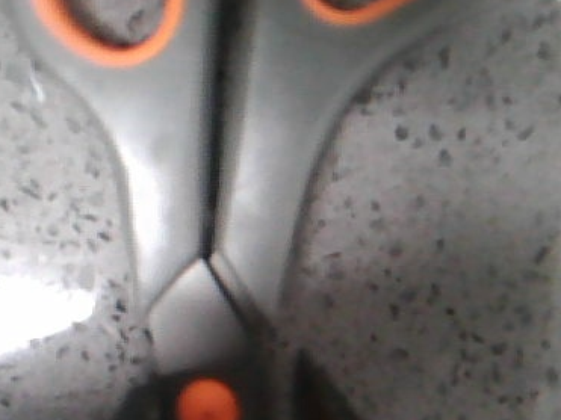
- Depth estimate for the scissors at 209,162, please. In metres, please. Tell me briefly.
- The scissors at 209,162 sits about 0.109 metres away.
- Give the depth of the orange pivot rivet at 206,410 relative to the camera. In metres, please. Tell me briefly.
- 0.110 metres from the camera.
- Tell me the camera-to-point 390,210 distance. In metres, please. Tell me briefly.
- The depth is 0.125 metres.
